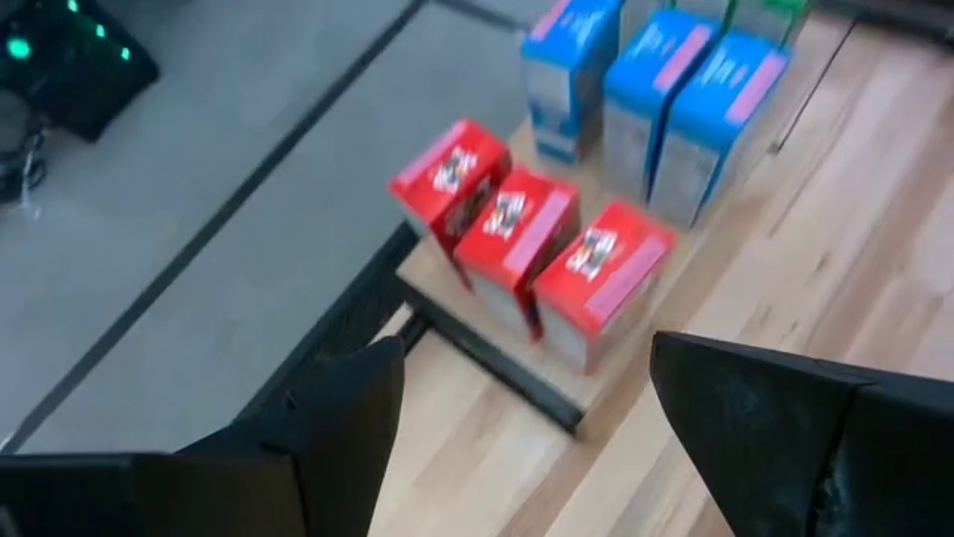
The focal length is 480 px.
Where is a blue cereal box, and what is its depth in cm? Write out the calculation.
Pixel: (647, 75)
Opposite edges: (605, 81), (668, 108)
Size in pixels = √((668 - 605)² + (108 - 81)²) = 69 px
Actual size ≈ 4.4 cm
Depth = focal length · actual size / size in pixels = 480 · 4.4 / 69 = 30.6 cm
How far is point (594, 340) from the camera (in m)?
0.263
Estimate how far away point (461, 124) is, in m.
0.315
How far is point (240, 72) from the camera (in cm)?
212.8
